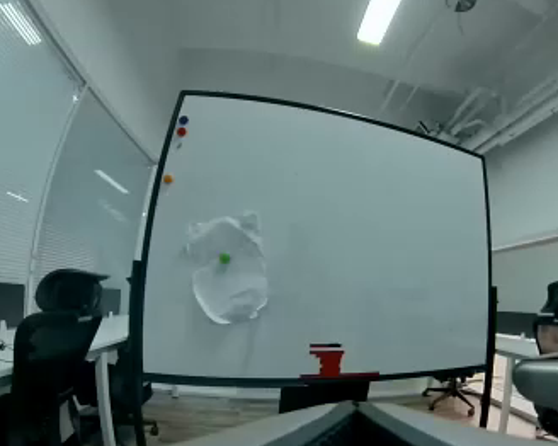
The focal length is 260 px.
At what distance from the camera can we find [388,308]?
71.1cm

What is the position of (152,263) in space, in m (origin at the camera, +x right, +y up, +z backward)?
(-0.366, -0.102, -0.734)

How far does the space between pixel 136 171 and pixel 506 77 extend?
4263 mm

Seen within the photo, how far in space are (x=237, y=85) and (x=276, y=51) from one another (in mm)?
623

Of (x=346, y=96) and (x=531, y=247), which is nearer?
(x=531, y=247)

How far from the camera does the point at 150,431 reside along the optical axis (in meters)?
1.52

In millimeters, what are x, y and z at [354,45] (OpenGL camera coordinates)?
(717, 2021, -2609)

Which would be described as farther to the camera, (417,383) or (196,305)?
(417,383)

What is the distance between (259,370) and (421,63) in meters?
3.32

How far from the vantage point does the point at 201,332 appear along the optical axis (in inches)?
26.91

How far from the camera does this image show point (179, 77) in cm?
319.7

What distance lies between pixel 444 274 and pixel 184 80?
3613mm

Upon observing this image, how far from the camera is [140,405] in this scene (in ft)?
2.06

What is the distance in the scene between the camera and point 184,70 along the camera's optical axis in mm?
3134

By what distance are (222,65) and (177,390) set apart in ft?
12.07

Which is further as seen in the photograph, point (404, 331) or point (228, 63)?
point (228, 63)

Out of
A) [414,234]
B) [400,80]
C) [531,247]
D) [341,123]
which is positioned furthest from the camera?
[400,80]

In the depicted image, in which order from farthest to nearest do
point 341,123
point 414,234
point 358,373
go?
point 341,123 > point 414,234 > point 358,373

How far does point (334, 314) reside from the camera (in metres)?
0.70

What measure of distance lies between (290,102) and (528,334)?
2611mm

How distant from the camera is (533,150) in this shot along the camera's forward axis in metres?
1.99

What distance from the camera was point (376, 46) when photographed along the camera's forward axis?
253.2 centimetres

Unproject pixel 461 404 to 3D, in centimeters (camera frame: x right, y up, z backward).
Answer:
(180.7, -184.1, -174.7)
